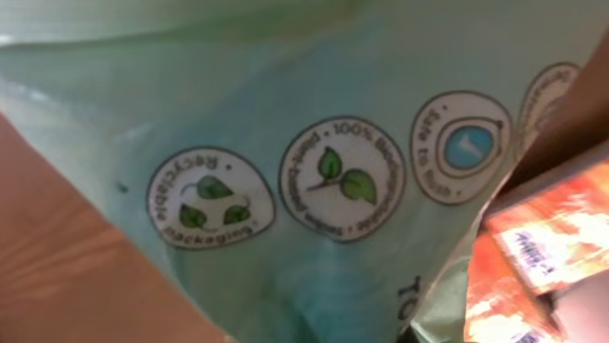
camera to the surface at (15, 299) distance pls
Answer in mm.
about 492 millimetres
Camera-to-surface at (149, 288) range? Answer in mm.
about 377 millimetres
checking depth order, the surface at (38, 270) or the surface at (117, 274) nearer the camera?
the surface at (117, 274)
Give me the depth of the surface at (575, 311). Answer in mm.
about 217 millimetres
Identify the one closer to the camera: the surface at (516, 171) or the surface at (33, 313).
the surface at (516, 171)
